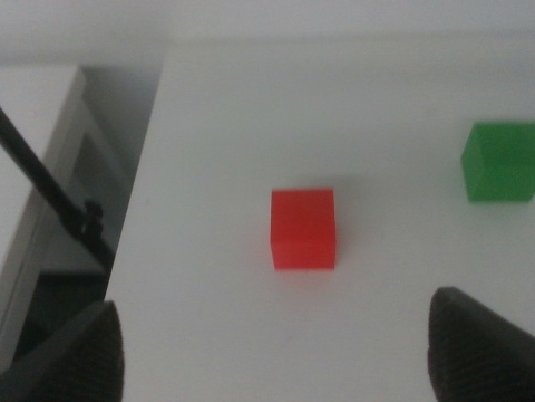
> If the wrist camera were rolled a full turn about its viewing axis before the shot, which side of the red cube at (302, 240) would the green cube at (505, 166) appear on, left or right?
right
> Scanning upward from the bottom edge of the image, which of the green cube at (505, 166) or the red cube at (302, 240) do you hit first?
the red cube
> To retreat from the green cube at (505, 166), should a gripper at the image's centre head right or left in the picture?
left
